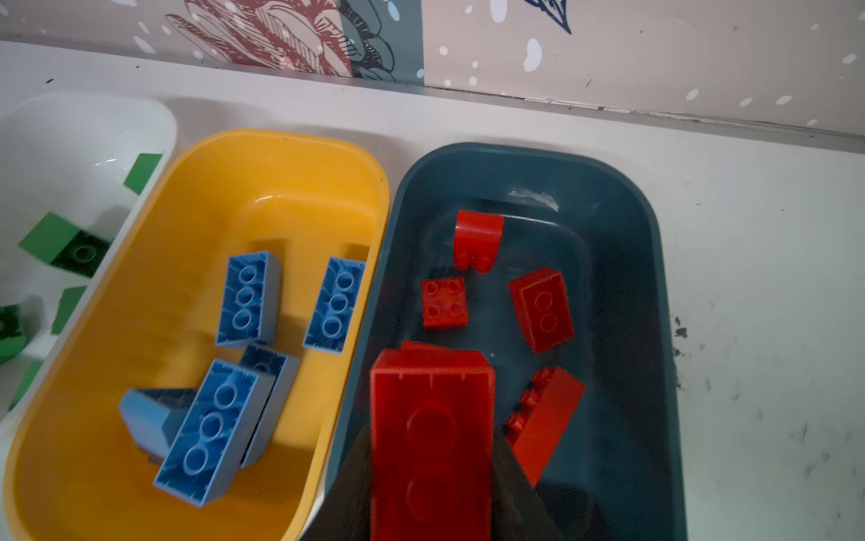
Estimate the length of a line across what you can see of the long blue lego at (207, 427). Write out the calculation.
Real size: about 3.8 cm
Edge pixels: (185, 417), (246, 447)
Size in the image = sqrt((246 - 185)^2 + (447 - 417)^2) = 68 px
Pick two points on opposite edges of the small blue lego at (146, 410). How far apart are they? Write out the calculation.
Real size: about 3.6 cm
Edge pixels: (122, 399), (179, 426)
Size in the image = sqrt((179 - 122)^2 + (426 - 399)^2) = 63 px
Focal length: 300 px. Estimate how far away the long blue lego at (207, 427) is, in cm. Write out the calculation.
Distance from the camera = focal length * real size / size in the image = 300 * 3.8 / 68 = 16.8 cm
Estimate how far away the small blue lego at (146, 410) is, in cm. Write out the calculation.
Distance from the camera = focal length * real size / size in the image = 300 * 3.6 / 63 = 17.1 cm
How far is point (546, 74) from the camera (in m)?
0.316
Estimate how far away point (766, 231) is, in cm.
25.0
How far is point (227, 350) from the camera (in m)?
0.230
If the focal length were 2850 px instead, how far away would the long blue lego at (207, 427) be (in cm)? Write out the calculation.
Distance from the camera = focal length * real size / size in the image = 2850 * 3.8 / 68 = 159.3 cm
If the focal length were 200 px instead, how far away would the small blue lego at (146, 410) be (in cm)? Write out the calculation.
Distance from the camera = focal length * real size / size in the image = 200 * 3.6 / 63 = 11.4 cm
